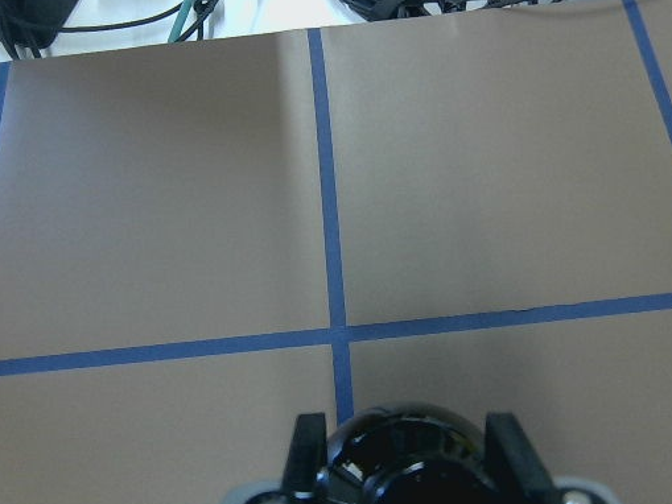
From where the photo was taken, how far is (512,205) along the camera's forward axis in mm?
397

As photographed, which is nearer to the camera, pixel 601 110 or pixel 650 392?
pixel 650 392

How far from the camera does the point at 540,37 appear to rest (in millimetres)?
443

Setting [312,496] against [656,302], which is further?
[656,302]

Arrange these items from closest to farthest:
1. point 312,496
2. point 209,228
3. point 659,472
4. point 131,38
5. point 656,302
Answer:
1. point 312,496
2. point 659,472
3. point 656,302
4. point 209,228
5. point 131,38

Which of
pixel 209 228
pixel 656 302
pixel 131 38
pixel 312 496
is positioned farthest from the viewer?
pixel 131 38

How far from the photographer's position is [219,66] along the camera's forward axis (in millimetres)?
455

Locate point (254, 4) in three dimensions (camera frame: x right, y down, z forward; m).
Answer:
(-0.077, -0.232, 0.566)

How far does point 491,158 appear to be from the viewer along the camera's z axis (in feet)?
1.347

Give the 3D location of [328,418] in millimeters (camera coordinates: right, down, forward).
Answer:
(-4, 97, 358)

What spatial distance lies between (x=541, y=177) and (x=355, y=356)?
0.172 m

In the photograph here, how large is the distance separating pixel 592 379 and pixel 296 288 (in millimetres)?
185

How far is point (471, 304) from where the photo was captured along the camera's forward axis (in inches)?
14.81

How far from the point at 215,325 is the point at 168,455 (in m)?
0.079

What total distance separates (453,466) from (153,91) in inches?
14.94

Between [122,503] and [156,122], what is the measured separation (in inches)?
9.90

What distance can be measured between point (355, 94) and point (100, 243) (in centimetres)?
20.3

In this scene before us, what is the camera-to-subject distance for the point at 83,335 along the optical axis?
0.389 m

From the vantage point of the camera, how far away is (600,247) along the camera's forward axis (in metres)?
0.382

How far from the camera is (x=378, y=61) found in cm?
44.7

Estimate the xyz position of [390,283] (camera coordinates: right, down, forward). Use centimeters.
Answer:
(3.4, 1.9, 38.5)

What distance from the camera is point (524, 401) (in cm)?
35.3

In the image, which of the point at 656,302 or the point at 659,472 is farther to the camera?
the point at 656,302
